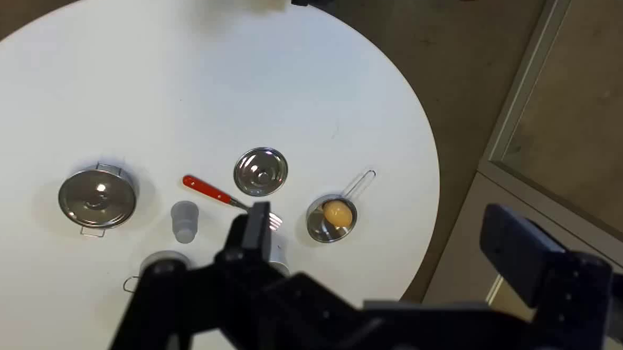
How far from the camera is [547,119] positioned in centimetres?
174.8

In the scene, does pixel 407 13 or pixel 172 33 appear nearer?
pixel 172 33

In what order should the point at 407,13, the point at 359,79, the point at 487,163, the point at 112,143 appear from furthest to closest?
1. the point at 487,163
2. the point at 407,13
3. the point at 359,79
4. the point at 112,143

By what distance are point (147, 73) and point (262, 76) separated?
0.535 ft

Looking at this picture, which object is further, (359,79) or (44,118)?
(359,79)

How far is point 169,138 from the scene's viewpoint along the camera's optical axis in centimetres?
58.8

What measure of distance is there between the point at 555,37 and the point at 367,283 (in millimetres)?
1472

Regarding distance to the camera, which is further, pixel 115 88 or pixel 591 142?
pixel 591 142

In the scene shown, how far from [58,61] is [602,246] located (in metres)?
1.67

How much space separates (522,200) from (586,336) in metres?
1.83

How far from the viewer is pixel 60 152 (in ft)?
1.82

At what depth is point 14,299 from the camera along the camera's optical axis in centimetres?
63.6

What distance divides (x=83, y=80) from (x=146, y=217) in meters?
0.23

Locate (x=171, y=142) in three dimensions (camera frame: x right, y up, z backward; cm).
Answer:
(-21.6, 5.0, -59.1)

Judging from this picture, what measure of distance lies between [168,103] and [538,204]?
1.59m

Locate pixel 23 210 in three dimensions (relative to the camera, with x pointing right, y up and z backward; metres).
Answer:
(-0.437, -0.054, -0.577)

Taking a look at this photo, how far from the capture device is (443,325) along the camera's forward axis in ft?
0.30

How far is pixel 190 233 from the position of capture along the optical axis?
60.3 centimetres

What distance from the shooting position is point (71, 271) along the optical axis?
25.32 inches

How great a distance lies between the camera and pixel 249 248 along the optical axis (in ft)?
0.40

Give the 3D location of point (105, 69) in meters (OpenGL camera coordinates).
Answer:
(-0.282, 0.145, -0.522)

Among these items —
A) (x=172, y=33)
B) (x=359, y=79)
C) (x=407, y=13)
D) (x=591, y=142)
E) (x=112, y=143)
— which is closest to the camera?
(x=172, y=33)

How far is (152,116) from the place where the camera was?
1.859 feet
